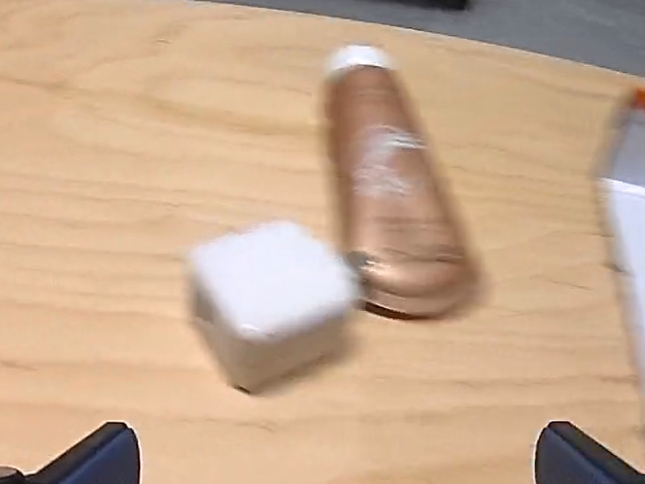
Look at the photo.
If the white charger cube at (267, 302) were shoved sideways into the copper-coloured bottle at (396, 187), which side of the white charger cube at (267, 302) would take the hit, left or right, as the camera sees it?

right

Treating the image as a 2D array with row 0 at the bottom, is the white charger cube at (267, 302) in a higher-numbered row than the copper-coloured bottle at (396, 187)?

no

